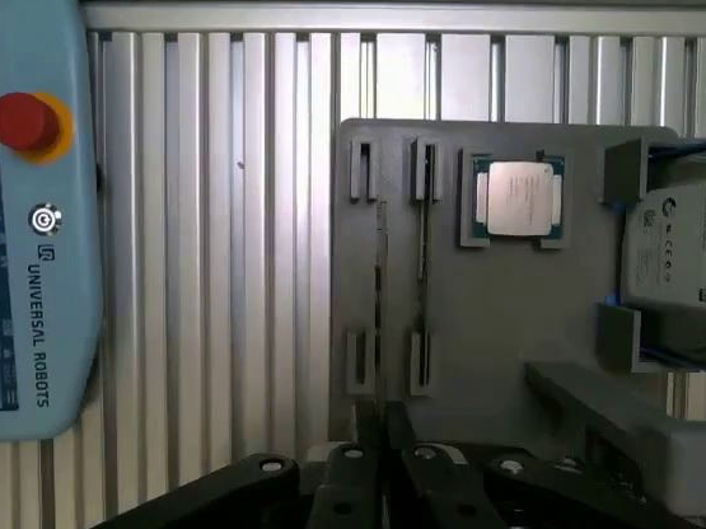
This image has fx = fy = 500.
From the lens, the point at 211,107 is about 30.3 centimeters away.
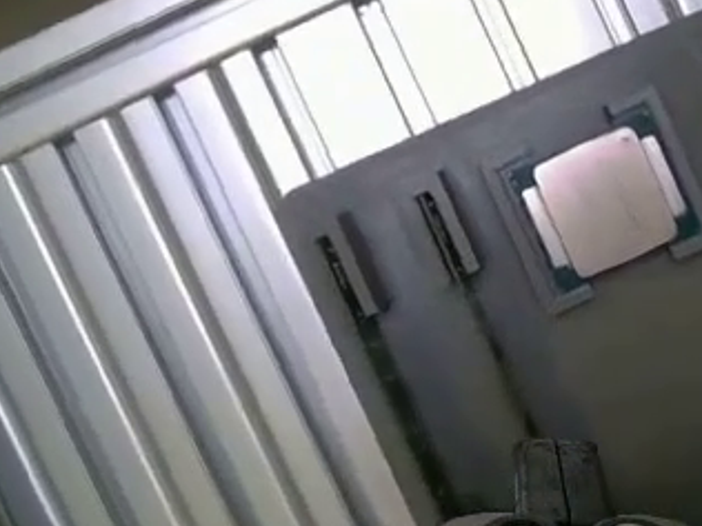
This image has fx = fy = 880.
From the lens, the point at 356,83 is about 31.4 centimeters away.
